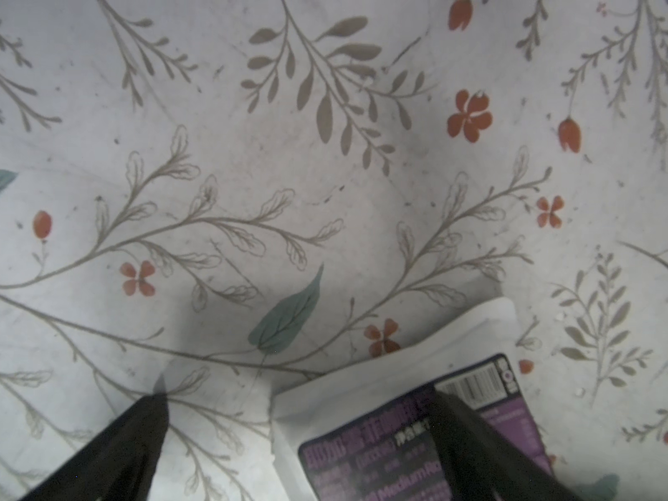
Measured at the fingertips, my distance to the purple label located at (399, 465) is 3.8 centimetres.
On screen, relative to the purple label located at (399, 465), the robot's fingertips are higher.
